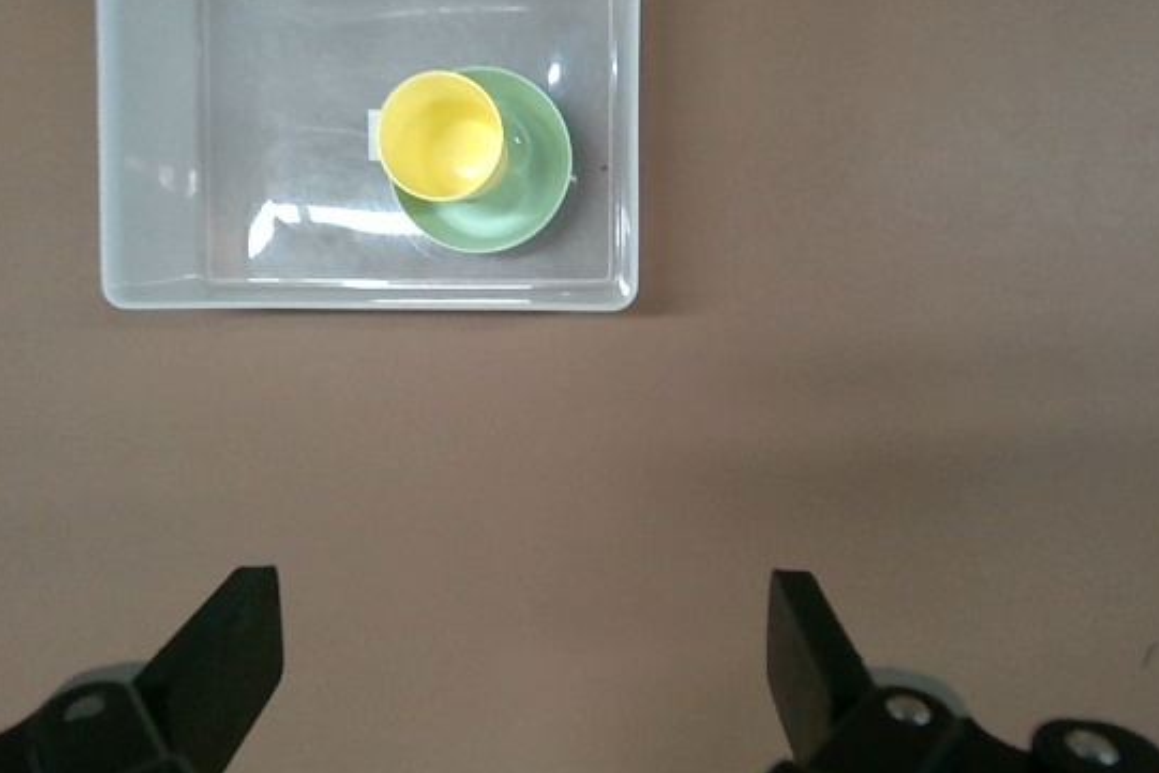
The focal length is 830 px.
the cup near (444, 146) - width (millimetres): 77
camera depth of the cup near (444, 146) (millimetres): 520
